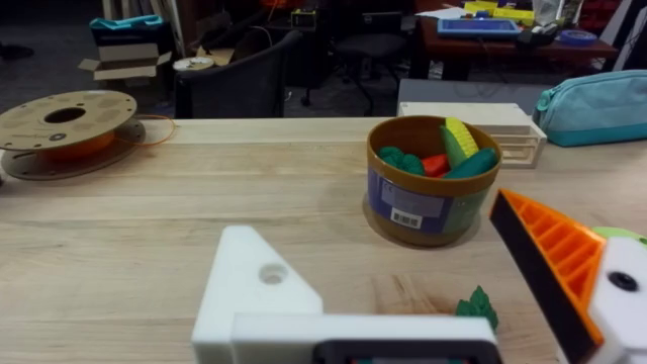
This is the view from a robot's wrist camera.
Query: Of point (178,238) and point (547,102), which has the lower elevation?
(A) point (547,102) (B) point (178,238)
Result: (B) point (178,238)
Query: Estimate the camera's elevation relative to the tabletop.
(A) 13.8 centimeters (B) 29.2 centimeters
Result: (B) 29.2 centimeters
